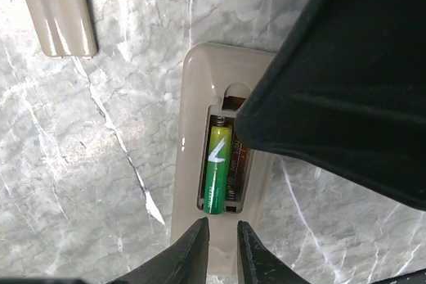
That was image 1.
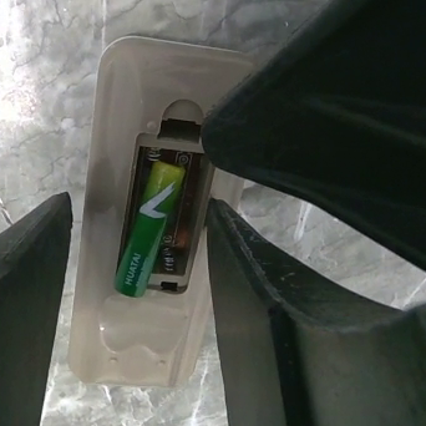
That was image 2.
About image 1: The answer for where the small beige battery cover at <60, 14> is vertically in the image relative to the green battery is up.
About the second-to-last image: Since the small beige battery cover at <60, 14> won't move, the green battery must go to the left in the image to meet it.
